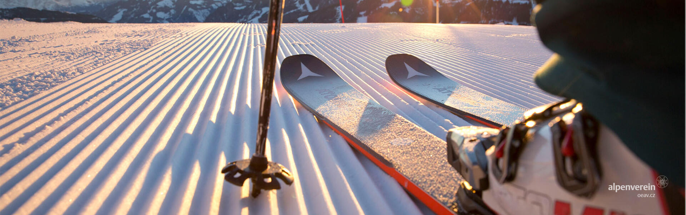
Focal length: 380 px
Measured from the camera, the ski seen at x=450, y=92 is 82.9 centimetres away.
